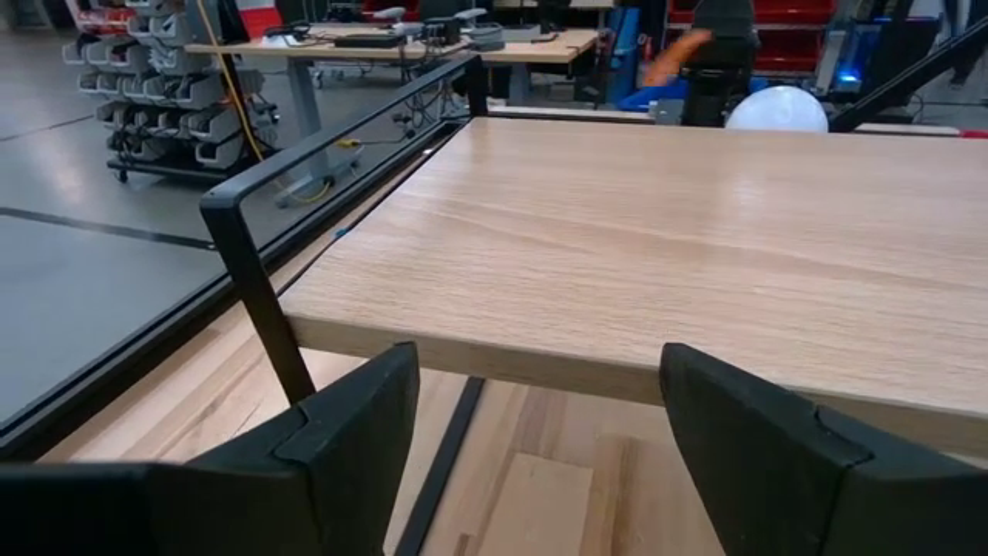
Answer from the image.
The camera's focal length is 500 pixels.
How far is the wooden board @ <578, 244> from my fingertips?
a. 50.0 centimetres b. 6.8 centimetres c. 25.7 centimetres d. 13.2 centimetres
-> b.
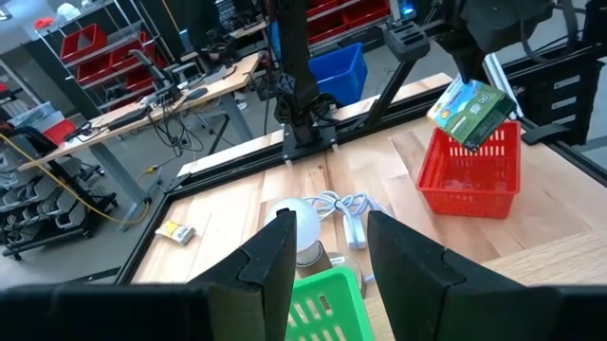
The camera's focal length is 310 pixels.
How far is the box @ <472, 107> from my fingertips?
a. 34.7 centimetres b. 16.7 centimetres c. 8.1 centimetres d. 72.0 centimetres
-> a.
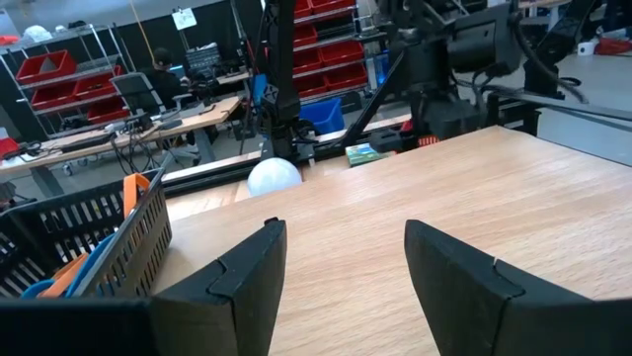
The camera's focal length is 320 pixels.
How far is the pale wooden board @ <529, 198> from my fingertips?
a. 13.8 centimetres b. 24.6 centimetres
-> a.
